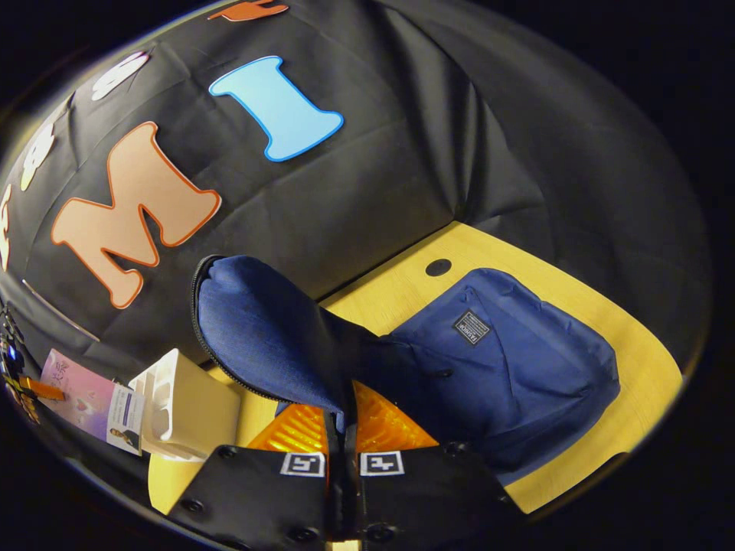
Camera-to-blue schoolbag located at (513, 360) range?

I'd estimate 0.220 m.

I'm wondering how far the point at (452, 417) is from the blue schoolbag located at (513, 360).

It's about 0.097 m.

If you measured from the camera, would the bookshelf located at (191, 405) or the point at (400, 370) be closer?

The point at (400, 370) is nearer.

From this vantage point, how far off is the point at (241, 138)?

Roughly 0.337 m.

how far away is the point at (452, 417) from the camera in this shot

About 0.195 m.

the point at (391, 322) or the point at (452, 180) nearer to camera

Looks like the point at (391, 322).

